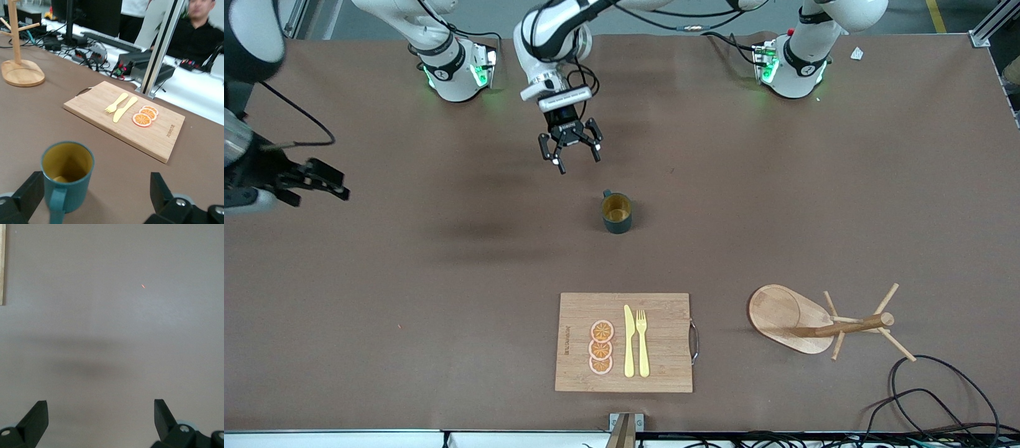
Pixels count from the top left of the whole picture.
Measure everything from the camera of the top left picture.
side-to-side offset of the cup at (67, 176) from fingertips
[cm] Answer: Left: 7.1 centimetres
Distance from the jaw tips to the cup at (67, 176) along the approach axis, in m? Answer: 0.191 metres
